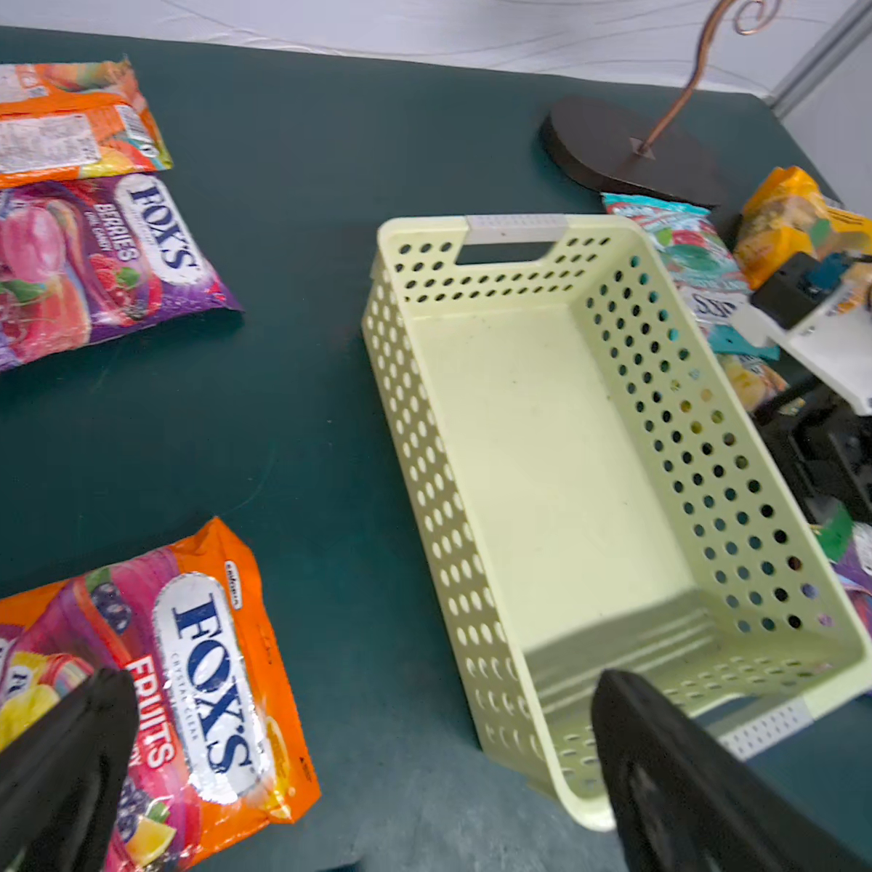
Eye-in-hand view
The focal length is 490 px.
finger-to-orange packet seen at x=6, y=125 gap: 15.4 inches
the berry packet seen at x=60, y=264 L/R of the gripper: left
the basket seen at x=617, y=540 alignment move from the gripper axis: 6.7 inches to the right, 5.0 inches down
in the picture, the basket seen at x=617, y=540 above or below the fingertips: above
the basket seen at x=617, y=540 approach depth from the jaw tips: 7.8 inches
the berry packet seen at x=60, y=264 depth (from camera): 11.2 inches
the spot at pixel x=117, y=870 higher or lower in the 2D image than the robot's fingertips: lower
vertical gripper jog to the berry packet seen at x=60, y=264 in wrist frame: 1.4 inches up
